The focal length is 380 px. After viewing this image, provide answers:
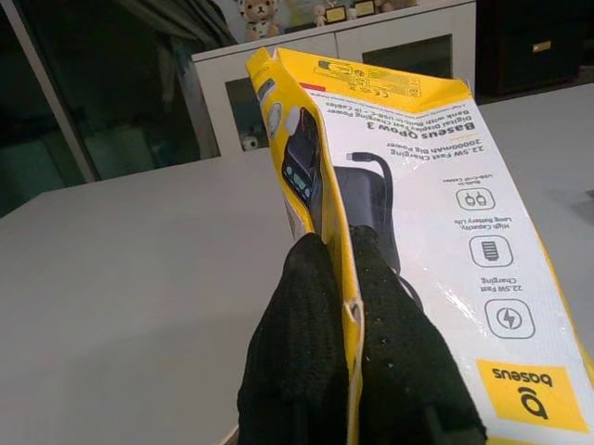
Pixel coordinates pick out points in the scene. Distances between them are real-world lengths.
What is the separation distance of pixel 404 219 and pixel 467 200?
0.080ft

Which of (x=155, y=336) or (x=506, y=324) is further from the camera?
(x=155, y=336)

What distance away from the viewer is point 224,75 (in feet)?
3.179

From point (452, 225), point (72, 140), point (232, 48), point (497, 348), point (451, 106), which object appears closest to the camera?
point (497, 348)

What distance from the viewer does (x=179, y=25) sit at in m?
1.188

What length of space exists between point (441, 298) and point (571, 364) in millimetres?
34

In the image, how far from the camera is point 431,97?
178 millimetres

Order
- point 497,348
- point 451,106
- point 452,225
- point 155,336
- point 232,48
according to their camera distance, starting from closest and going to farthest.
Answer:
1. point 497,348
2. point 452,225
3. point 451,106
4. point 155,336
5. point 232,48

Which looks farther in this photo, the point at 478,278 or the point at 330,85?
the point at 330,85

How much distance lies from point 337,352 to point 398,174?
10.1cm

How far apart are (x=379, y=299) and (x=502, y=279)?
0.066m

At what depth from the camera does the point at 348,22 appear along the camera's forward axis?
37.30 inches

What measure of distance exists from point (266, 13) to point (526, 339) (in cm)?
124.4

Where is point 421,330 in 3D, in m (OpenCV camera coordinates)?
(0.021, 0.018, 0.063)

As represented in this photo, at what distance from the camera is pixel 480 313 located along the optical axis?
107mm

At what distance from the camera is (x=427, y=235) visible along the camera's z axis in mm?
129

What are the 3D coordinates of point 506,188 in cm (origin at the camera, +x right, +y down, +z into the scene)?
(7.4, -1.2, 13.4)

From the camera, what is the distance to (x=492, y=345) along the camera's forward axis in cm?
9.9

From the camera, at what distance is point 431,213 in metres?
0.136

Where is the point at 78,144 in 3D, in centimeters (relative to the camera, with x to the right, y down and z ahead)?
(-82.7, -29.1, 141.0)

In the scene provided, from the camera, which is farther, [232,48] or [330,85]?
[232,48]

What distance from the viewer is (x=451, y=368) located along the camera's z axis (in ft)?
0.201
